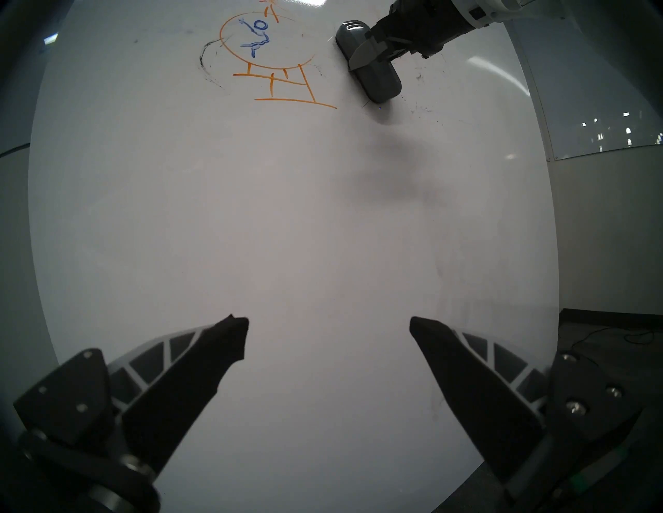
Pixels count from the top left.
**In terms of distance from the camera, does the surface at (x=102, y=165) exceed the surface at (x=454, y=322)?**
no

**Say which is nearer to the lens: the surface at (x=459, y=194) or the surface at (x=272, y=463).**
the surface at (x=272, y=463)

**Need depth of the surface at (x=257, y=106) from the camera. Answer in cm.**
26.5 cm

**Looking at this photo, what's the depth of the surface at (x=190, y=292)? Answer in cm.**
22.7 cm

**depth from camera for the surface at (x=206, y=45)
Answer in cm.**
23.4 cm

